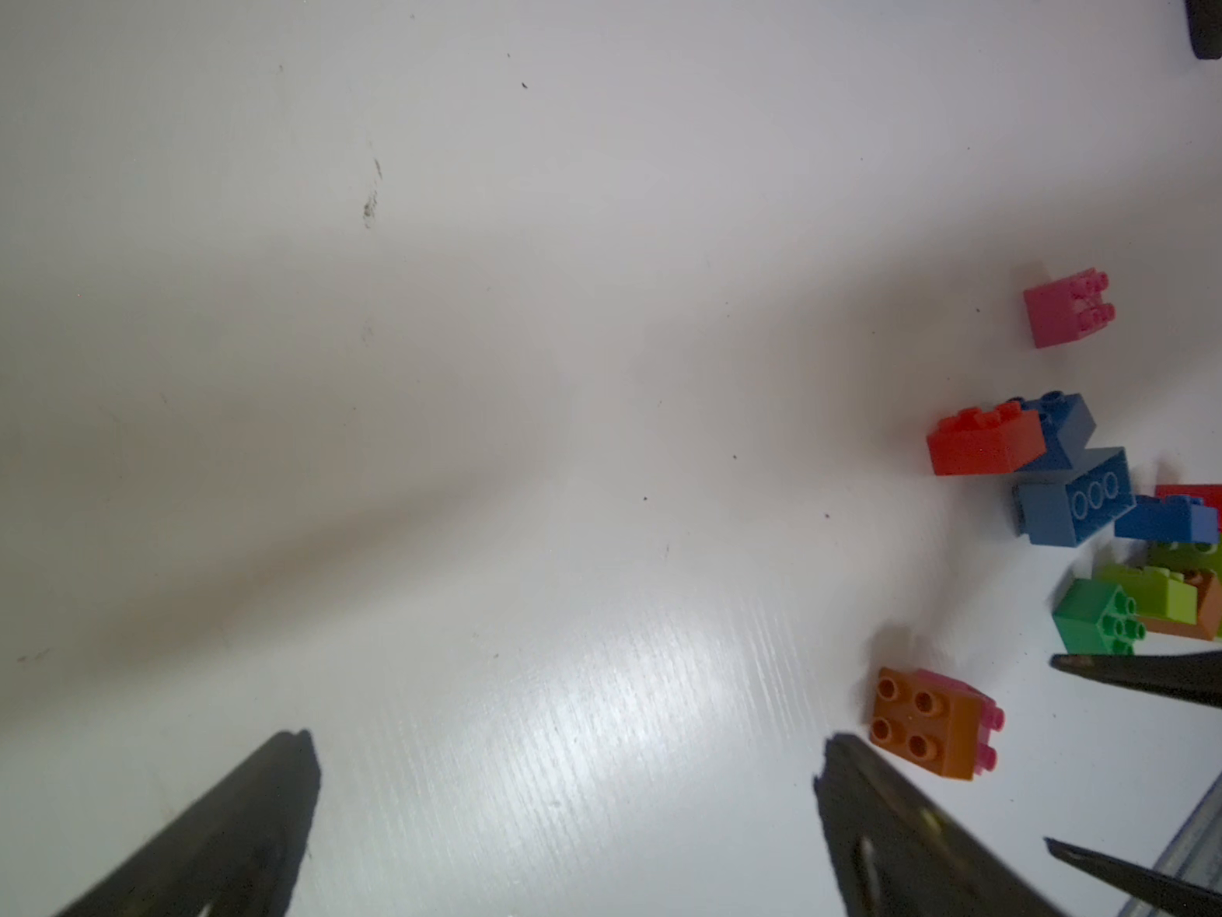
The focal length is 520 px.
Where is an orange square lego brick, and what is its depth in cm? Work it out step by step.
Position in the image: (924, 717)
Edges: (918, 765), (934, 681)
Apparent size = sqrt((934 - 918)^2 + (765 - 681)^2) = 86 px
True size: about 3.3 cm
Distance from the camera = focal length * true size / apparent size = 520 * 3.3 / 86 = 20.0 cm
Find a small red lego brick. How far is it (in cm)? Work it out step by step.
Position in the image: (982, 442)
Edges: (980, 410), (992, 473)
Apparent size = sqrt((992 - 980)^2 + (473 - 410)^2) = 64 px
True size: about 2.7 cm
Distance from the camera = focal length * true size / apparent size = 520 * 2.7 / 64 = 21.9 cm
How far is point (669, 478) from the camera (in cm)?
19.6
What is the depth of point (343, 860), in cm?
15.0
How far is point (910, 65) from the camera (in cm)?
26.1
